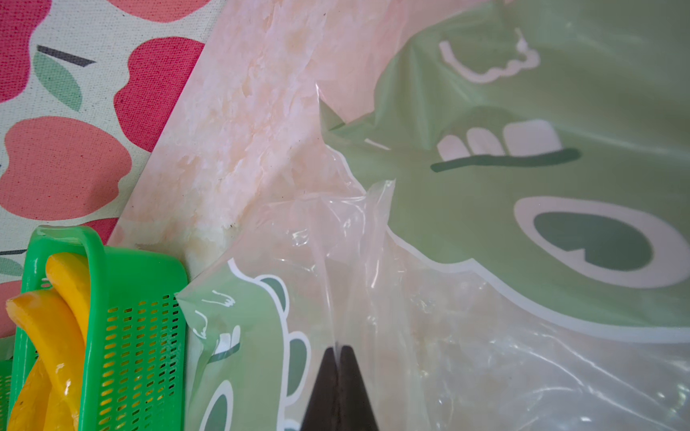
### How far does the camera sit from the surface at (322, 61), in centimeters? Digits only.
22.6

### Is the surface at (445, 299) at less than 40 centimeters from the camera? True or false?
true

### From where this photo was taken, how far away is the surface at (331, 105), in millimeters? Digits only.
219

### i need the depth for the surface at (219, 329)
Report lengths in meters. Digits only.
0.260

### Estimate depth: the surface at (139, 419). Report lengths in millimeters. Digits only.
244

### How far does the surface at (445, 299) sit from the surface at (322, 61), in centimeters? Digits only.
19.6

